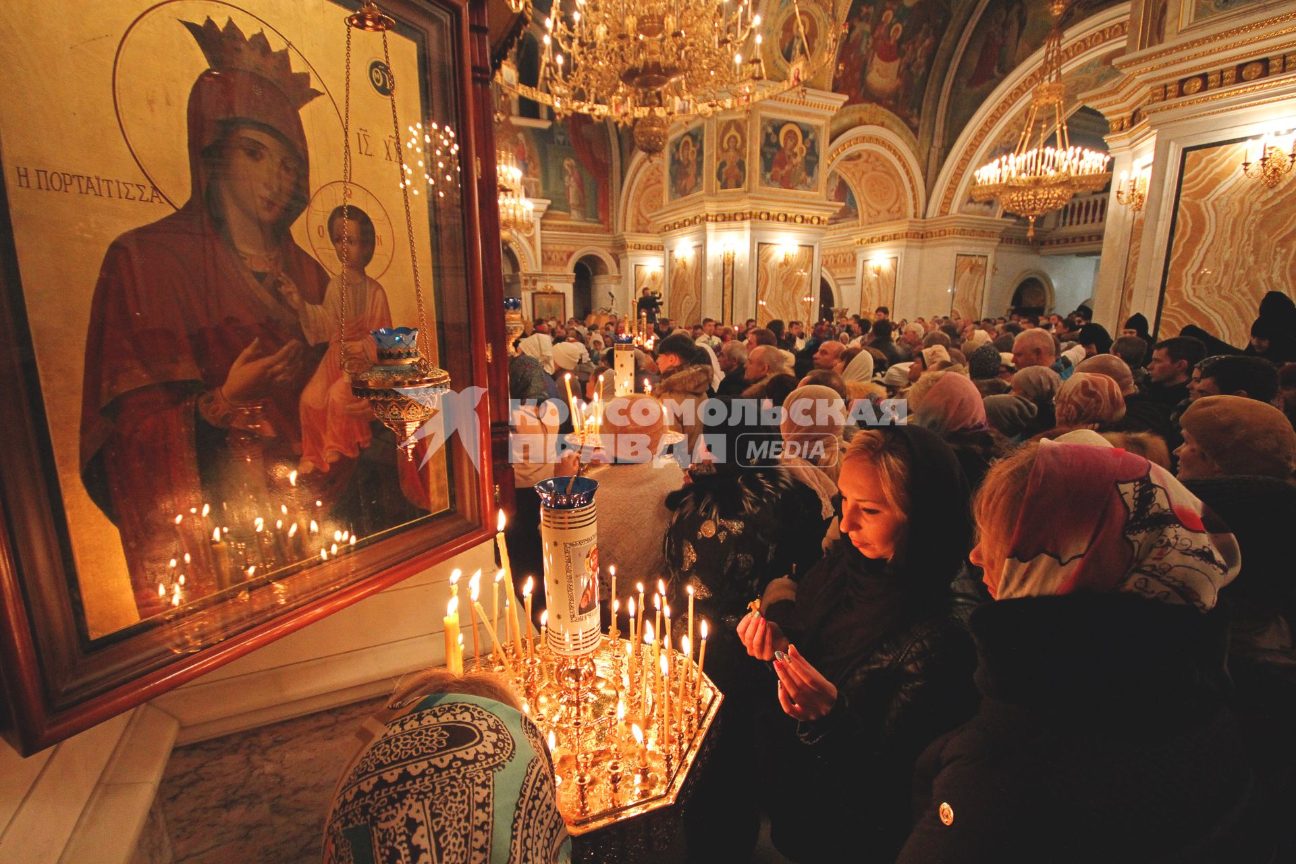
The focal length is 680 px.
Looking through the camera, the spot at pixel (265, 430) is about 44 inches away.
A string stretched from the spot at pixel (1179, 561) to the patterned headscarf @ (1114, 531) would measure 3 inches.
Comparing the spot at pixel (1179, 561) and the spot at pixel (878, 482), the more distant object is the spot at pixel (878, 482).
